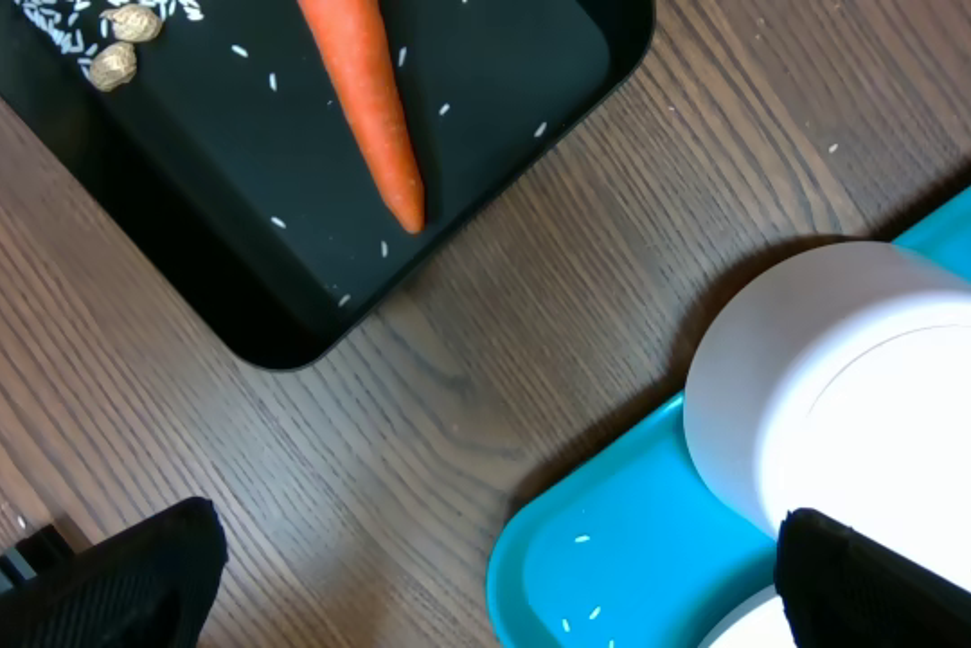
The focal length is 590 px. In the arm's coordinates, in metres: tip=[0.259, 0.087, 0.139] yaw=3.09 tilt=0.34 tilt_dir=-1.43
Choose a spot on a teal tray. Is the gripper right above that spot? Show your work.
Teal tray: pixel (626, 549)
Spot straight below the gripper: (524, 365)
Error right in the picture ~ 0.045 m
Error up in the picture ~ -0.077 m
Picture right, in the arm's axes = (cos(yaw), sin(yaw)) = (cos(3.09), sin(3.09)) = (-0.999, 0.052)
Picture up, in the arm's axes = (-sin(yaw), cos(yaw)) = (-0.052, -0.999)
Move = error right * picture right + error up * picture up = 0.045 * (-0.999, 0.052) + (-0.077) * (-0.052, -0.999) = (-0.041, 0.079) m
Goal = tip + move = (0.259, 0.087) + (-0.041, 0.079) = (0.218, 0.166) m
Distance to move = sqrt((-0.041)**2 + 0.079**2) = 0.089 m
Lined up (within 0.02 m)? 0.089 >= 0.02, so no
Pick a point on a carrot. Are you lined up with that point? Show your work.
Carrot: pixel (369, 83)
Spot straight below the gripper: (524, 365)
Error right in the picture ~ -0.056 m
Error up in the picture ~ 0.105 m
Picture right, in the arm's axes = (cos(yaw), sin(yaw)) = (cos(3.09), sin(3.09)) = (-0.999, 0.052)
Picture up, in the arm's axes = (-sin(yaw), cos(yaw)) = (-0.052, -0.999)
Move = error right * picture right + error up * picture up = -0.056 * (-0.999, 0.052) + 0.105 * (-0.052, -0.999) = (0.050, -0.108) m
Goal = tip + move = (0.259, 0.087) + (0.050, -0.108) = (0.309, -0.021) m
Distance to move = sqrt(0.050**2 + (-0.108)**2) = 0.119 m
Lined up (within 0.02 m)? 0.119 >= 0.02, so no
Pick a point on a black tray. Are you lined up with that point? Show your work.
Black tray: pixel (205, 153)
Spot straight below the gripper: (524, 365)
Error right in the picture ~ -0.131 m
Error up in the picture ~ 0.085 m
Picture right, in the arm's axes = (cos(yaw), sin(yaw)) = (cos(3.09), sin(3.09)) = (-0.999, 0.052)
Picture up, in the arm's axes = (-sin(yaw), cos(yaw)) = (-0.052, -0.999)
Move = error right * picture right + error up * picture up = -0.131 * (-0.999, 0.052) + 0.085 * (-0.052, -0.999) = (0.126, -0.092) m
Goal = tip + move = (0.259, 0.087) + (0.126, -0.092) = (0.385, -0.005) m
Distance to move = sqrt(0.126**2 + (-0.092)**2) = 0.156 m
Lined up (within 0.02 m)? 0.156 >= 0.02, so no
